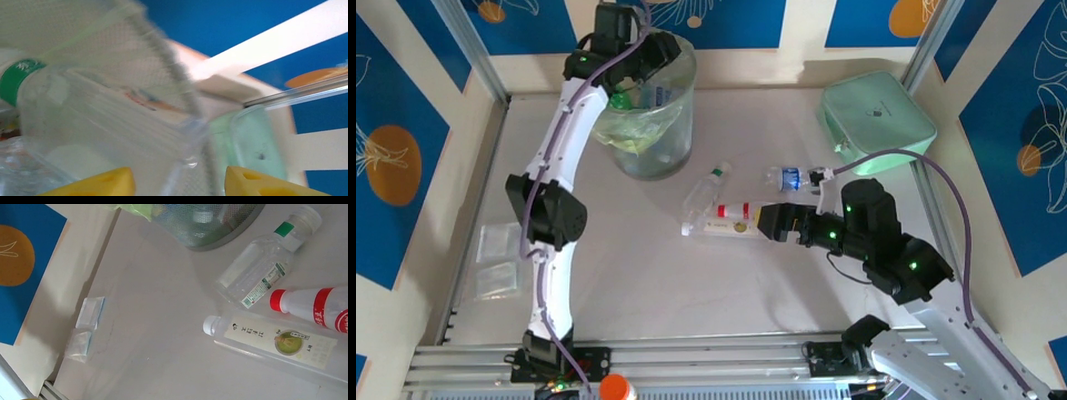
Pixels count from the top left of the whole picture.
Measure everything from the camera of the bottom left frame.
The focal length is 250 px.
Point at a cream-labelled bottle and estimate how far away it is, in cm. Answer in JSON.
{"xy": [279, 345], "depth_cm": 27.8}
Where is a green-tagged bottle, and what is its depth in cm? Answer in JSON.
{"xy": [265, 266], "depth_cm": 33.9}
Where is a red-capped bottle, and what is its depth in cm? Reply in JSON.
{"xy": [326, 307], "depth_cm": 27.0}
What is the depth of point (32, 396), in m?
0.43
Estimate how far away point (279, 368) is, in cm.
28.8
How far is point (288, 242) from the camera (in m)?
0.34
